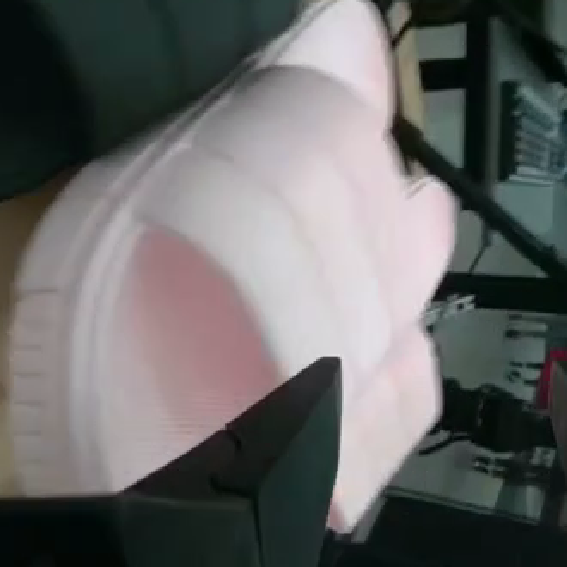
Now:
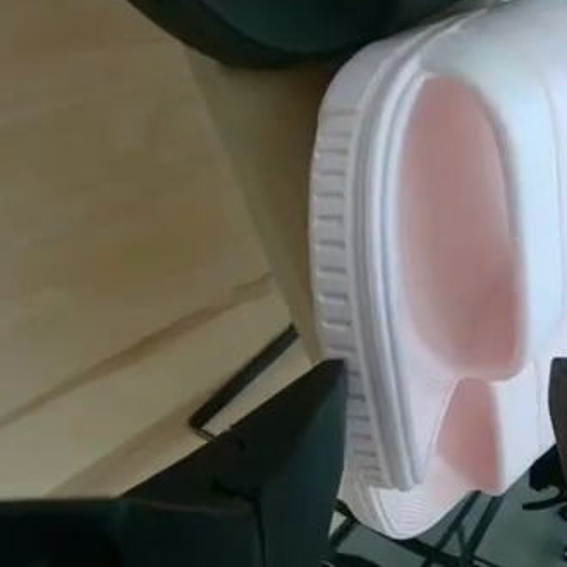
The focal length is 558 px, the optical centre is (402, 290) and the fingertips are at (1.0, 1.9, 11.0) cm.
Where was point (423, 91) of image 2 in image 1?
[138, 247]
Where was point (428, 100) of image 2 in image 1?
[146, 253]
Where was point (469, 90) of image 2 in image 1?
[190, 245]
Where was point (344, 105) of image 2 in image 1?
[40, 284]
